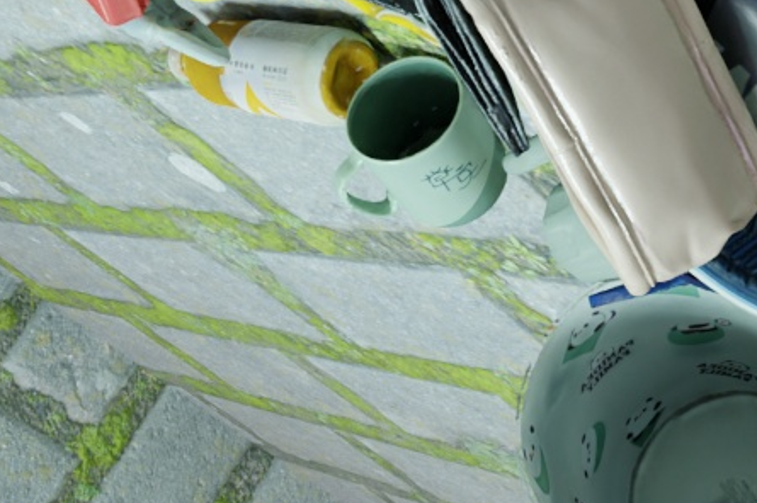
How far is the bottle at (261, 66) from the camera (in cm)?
110.8
